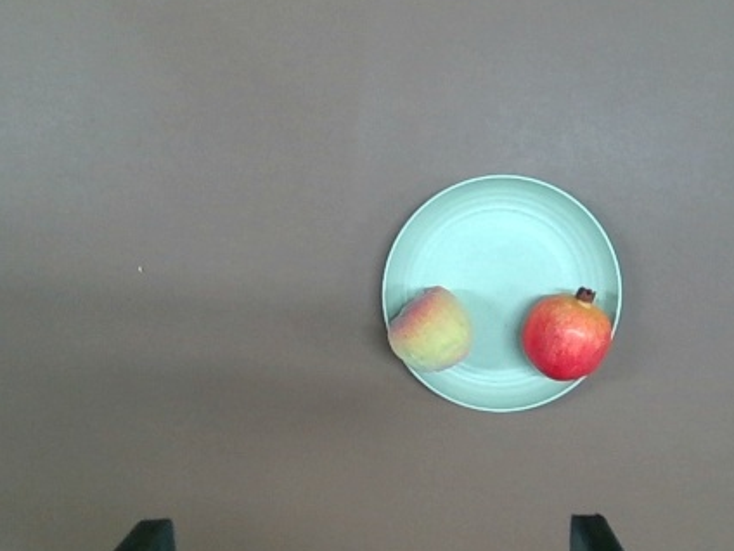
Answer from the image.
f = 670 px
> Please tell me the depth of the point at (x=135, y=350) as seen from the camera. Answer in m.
Approx. 0.70 m.
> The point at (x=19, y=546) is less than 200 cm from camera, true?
Yes.
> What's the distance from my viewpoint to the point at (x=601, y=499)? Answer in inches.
Approx. 26 in.
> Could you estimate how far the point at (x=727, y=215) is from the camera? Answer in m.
Approx. 0.61 m.
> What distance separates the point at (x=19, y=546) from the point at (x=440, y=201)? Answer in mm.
Approx. 575 mm.
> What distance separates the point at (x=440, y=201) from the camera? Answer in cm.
Approx. 63 cm.
